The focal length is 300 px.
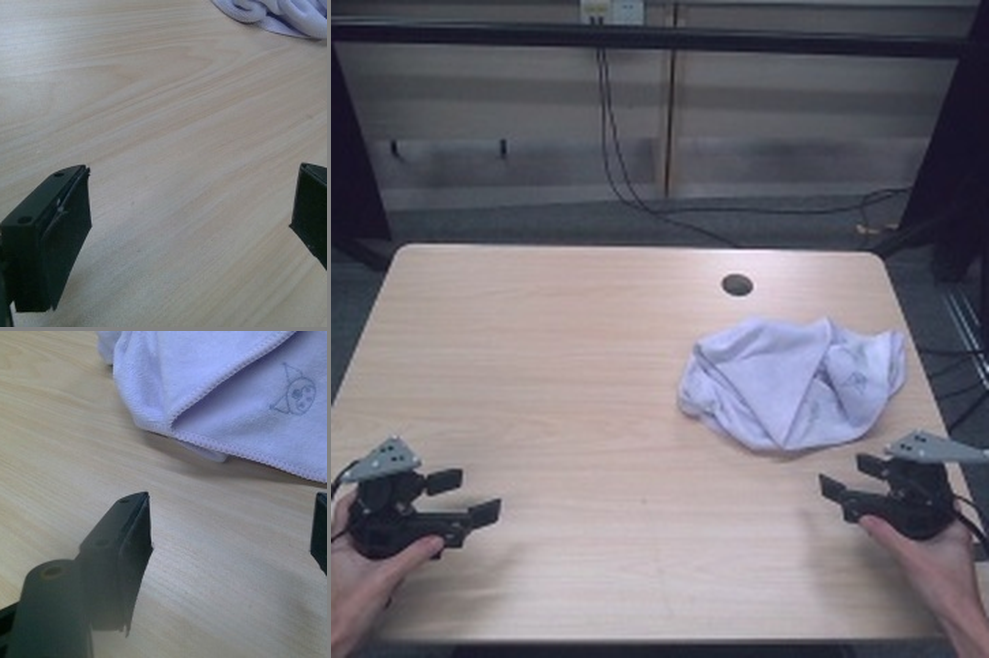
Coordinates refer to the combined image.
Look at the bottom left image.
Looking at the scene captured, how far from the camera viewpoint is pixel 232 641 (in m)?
0.122

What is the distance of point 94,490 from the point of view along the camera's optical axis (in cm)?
18.4

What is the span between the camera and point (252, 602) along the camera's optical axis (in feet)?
0.419

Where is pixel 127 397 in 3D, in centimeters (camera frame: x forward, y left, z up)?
(18.6, 2.1, 6.0)

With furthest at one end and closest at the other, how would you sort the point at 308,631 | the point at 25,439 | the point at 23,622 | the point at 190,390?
the point at 25,439 → the point at 190,390 → the point at 308,631 → the point at 23,622

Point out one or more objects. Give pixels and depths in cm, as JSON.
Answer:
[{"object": "cloth", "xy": [299, 406], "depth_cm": 15.0}]

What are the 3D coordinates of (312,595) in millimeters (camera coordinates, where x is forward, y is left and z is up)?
(123, -66, -45)

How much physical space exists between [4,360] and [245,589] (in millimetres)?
297

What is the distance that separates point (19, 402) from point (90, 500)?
12.5 cm

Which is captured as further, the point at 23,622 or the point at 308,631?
the point at 308,631

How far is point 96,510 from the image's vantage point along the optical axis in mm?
175

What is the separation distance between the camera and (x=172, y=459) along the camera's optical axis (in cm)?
18.4

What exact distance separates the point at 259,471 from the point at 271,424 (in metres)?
0.027

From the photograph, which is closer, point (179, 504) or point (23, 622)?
point (23, 622)

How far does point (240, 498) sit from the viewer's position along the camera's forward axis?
0.159 meters

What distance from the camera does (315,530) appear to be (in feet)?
0.300

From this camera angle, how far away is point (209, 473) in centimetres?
17.2

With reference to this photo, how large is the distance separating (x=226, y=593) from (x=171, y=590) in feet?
0.086
